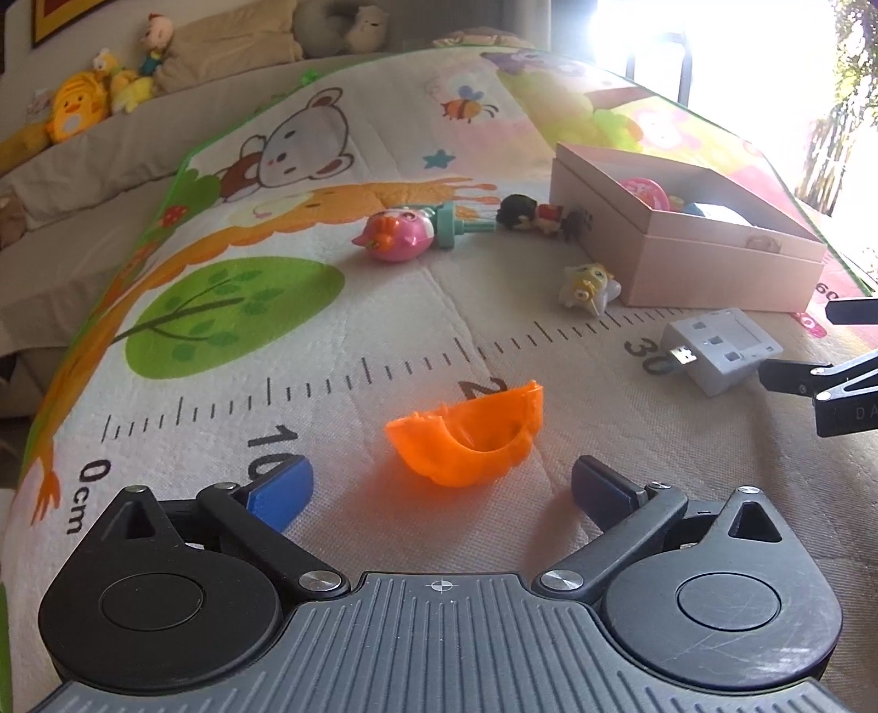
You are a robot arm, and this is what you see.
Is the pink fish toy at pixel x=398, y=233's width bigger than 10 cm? no
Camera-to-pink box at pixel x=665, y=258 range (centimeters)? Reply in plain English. Roughly 22.1 cm from the viewpoint.
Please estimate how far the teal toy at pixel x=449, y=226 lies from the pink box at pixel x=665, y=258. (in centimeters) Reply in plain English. About 15.2 cm apart.
